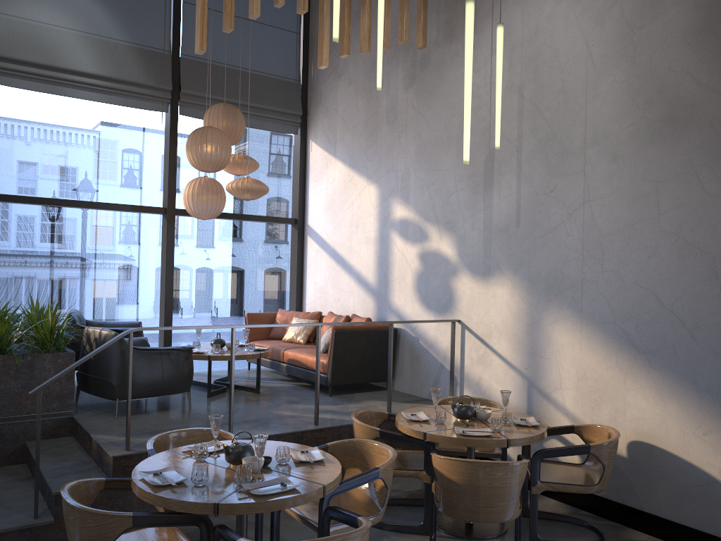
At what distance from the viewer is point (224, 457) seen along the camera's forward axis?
3.52 m

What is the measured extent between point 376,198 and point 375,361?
1.92 m

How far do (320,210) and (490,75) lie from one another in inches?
127

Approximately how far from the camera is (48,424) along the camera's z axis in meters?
5.24

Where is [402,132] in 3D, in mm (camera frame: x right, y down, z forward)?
(466, -1532, 6951)

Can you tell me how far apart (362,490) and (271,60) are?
6324 mm

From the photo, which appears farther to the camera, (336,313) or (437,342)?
(336,313)

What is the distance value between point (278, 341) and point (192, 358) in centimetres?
220

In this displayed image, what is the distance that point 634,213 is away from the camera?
15.2ft

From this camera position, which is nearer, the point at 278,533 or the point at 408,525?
the point at 278,533

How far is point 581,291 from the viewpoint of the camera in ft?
16.4

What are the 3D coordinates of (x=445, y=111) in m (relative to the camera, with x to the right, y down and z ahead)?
(0.87, -1.62, 6.38)

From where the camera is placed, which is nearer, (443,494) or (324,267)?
(443,494)

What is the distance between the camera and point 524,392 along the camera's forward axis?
214 inches

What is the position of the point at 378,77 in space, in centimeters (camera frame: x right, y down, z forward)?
(14, -148, 480)

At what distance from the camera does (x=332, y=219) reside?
8106mm

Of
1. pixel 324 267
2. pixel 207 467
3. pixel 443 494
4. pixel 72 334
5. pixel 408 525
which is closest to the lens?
pixel 207 467

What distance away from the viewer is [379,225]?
725 cm

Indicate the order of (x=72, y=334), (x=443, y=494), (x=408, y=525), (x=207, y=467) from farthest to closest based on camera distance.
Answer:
(x=72, y=334) → (x=408, y=525) → (x=443, y=494) → (x=207, y=467)

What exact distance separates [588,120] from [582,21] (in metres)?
0.82

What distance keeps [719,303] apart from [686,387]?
2.06 feet

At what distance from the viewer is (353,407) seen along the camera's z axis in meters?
5.97

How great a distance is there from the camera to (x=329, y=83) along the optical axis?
8268 mm
